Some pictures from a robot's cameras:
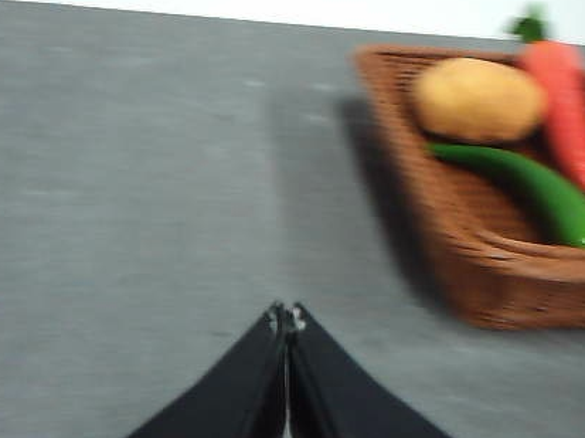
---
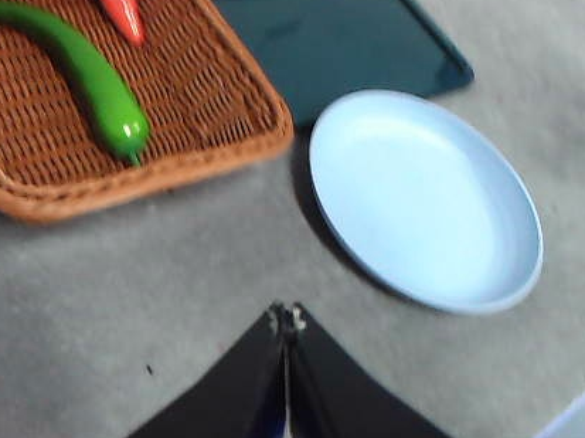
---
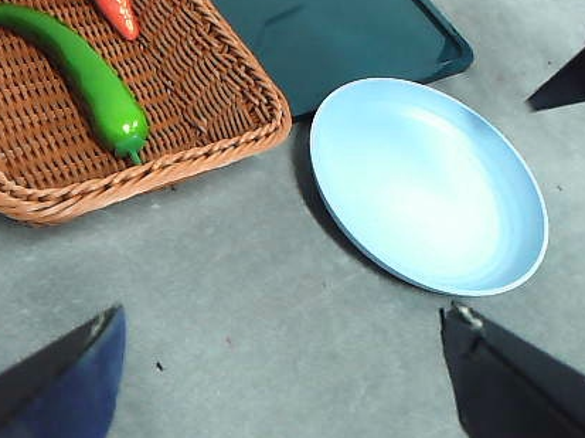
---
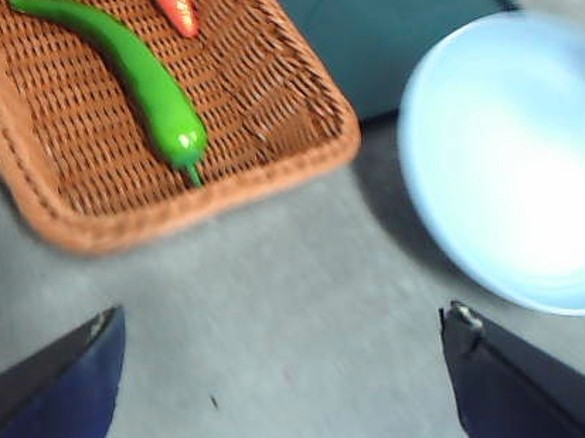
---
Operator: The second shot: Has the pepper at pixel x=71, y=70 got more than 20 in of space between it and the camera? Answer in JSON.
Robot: {"value": false}
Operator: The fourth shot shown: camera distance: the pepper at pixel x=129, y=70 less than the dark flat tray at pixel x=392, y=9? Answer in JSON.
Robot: {"value": true}
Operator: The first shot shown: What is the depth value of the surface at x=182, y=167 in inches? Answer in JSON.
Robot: {"value_in": 16.6}
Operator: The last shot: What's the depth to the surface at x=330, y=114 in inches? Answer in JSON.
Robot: {"value_in": 15.1}
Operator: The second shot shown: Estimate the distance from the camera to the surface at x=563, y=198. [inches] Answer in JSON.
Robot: {"value_in": 23.3}
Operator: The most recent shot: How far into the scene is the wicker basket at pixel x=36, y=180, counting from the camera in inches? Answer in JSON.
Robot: {"value_in": 11.5}
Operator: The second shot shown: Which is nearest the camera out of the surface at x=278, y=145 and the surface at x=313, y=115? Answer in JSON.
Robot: {"value": "surface at x=278, y=145"}
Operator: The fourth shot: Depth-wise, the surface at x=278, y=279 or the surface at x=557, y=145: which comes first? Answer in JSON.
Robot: {"value": "surface at x=278, y=279"}
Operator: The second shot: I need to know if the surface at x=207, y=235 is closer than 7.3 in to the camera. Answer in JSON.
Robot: {"value": false}
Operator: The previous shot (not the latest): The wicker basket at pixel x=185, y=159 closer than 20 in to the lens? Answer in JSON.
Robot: {"value": true}
